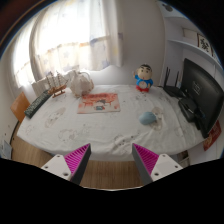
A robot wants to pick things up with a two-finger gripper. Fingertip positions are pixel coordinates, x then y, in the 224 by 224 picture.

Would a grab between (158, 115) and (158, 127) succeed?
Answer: No

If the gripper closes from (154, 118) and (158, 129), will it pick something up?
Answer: No

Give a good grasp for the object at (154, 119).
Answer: [[141, 113], [144, 125]]

